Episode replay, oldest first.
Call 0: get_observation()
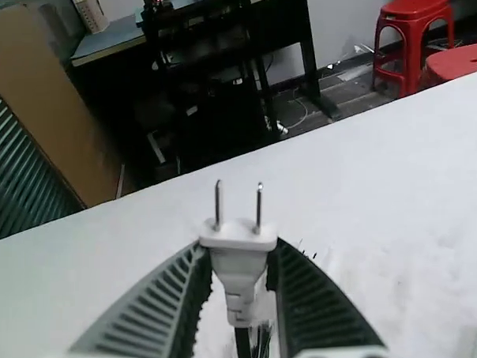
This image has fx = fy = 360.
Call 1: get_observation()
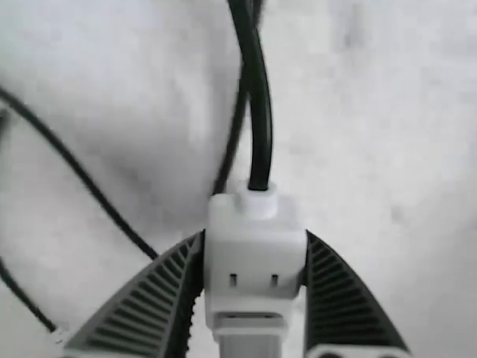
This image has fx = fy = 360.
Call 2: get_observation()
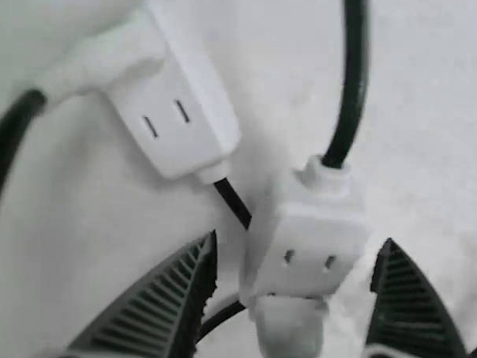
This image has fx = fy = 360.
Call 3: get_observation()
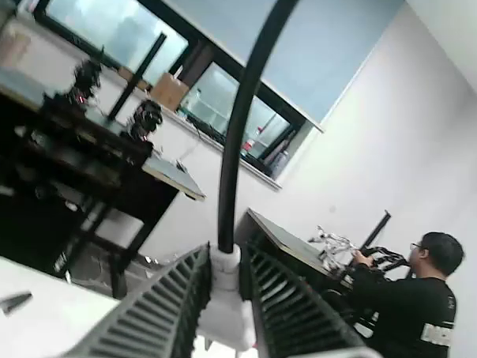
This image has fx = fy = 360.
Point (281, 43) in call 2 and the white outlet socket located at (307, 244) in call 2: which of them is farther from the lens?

point (281, 43) in call 2

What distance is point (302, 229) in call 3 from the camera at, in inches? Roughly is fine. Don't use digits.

eighty-four inches

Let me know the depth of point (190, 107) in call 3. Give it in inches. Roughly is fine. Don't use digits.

sixty-nine inches

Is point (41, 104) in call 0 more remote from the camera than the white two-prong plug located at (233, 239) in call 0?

yes

